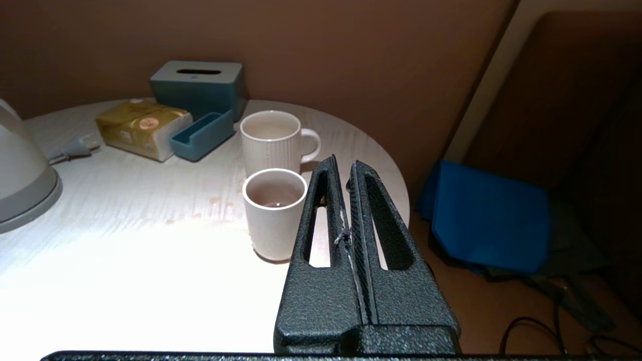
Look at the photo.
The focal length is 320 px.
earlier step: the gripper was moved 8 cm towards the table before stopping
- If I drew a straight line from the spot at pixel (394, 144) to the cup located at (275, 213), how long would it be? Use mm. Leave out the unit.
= 636
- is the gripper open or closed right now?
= closed, or very nearly
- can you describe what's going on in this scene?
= a black gripper reaches over a pale round table with two light-coloured cups near its fingertips. towards the back are a teal box with a slot on top, a small teal tray and a gold packet, with a plug and part of a pale rounded appliance on the left. a bright blue object sits in the dim area off to the right.
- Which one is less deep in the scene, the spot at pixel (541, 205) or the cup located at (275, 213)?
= cup located at (275, 213)
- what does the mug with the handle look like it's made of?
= ceramic, by the look of it
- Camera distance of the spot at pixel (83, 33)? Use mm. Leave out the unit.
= 674
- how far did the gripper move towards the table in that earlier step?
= 8 cm
